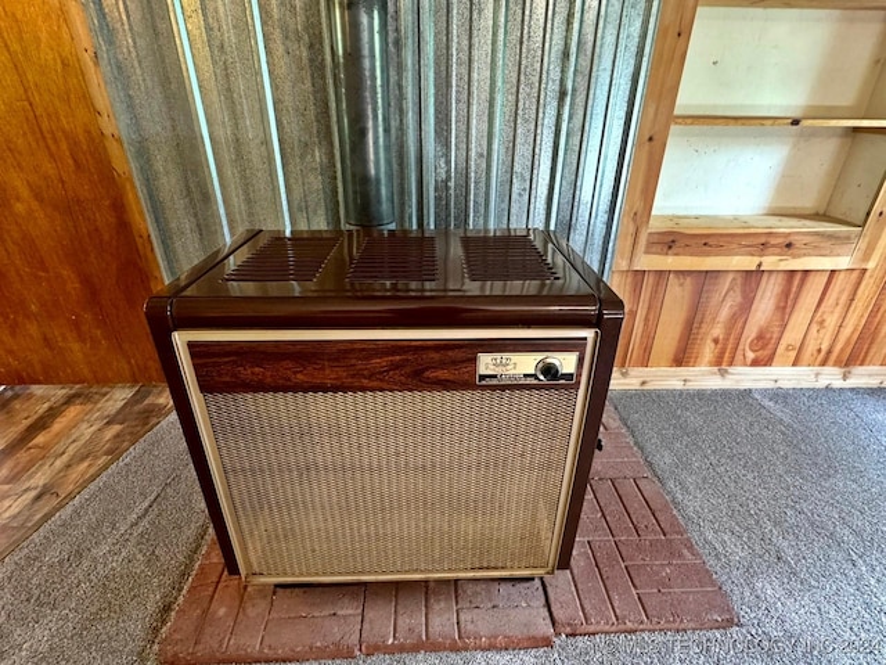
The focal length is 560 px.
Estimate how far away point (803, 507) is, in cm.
145.6
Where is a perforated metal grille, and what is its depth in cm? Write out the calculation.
Position in the image: (393, 478)
Edge pixels: (227, 481), (562, 478)
Size in pixels = sqrt((562 - 227)^2 + (481 - 478)^2) = 335 px
True size ≈ 61.4 cm
Depth = focal length * true size / size in pixels = 560 * 61.4 / 335 = 102.6 cm
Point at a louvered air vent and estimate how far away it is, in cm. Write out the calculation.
Position in the image: (284, 261)
Edge pixels: (224, 276), (337, 244)
Size in pixels = sqrt((337 - 224)^2 + (276 - 244)^2) = 117 px
True size ≈ 22.7 cm
Depth = focal length * true size / size in pixels = 560 * 22.7 / 117 = 108.6 cm
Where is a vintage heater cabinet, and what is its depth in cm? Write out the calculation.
Position in the image: (391, 401)
Edge pixels: (170, 388), (602, 405)
Size in pixels = sqrt((602 - 170)^2 + (405 - 388)^2) = 432 px
True size ≈ 75.4 cm
Depth = focal length * true size / size in pixels = 560 * 75.4 / 432 = 97.7 cm
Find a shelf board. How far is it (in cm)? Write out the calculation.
Position in the image: (749, 243)
Edge pixels: (647, 243), (857, 240)
Size in pixels = sqrt((857 - 647)^2 + (243 - 240)^2) = 210 px
True size ≈ 65.3 cm
Depth = focal length * true size / size in pixels = 560 * 65.3 / 210 = 174.1 cm
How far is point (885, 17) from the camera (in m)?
1.617
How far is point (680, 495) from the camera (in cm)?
149.6
